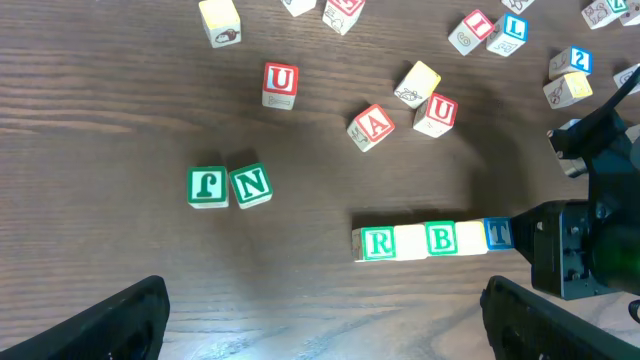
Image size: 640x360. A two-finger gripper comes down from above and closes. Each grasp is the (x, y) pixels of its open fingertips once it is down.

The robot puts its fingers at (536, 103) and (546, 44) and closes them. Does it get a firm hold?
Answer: No

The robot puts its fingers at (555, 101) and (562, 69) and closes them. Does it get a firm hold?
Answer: No

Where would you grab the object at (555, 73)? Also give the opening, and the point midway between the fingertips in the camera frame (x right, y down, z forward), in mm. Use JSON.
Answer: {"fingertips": [[536, 69], [586, 105]], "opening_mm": 75, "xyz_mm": [288, -112, 387]}

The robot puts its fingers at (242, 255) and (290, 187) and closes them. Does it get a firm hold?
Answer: No

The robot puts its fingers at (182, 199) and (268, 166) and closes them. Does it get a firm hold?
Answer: Yes

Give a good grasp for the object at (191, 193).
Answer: [[229, 161], [234, 220]]

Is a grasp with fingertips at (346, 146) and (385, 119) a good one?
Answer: Yes

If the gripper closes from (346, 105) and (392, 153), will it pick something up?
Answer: Yes

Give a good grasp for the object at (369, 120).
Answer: [[349, 110], [385, 154]]

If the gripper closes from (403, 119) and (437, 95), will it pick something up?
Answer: Yes

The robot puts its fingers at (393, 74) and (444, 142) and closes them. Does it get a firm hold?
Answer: Yes

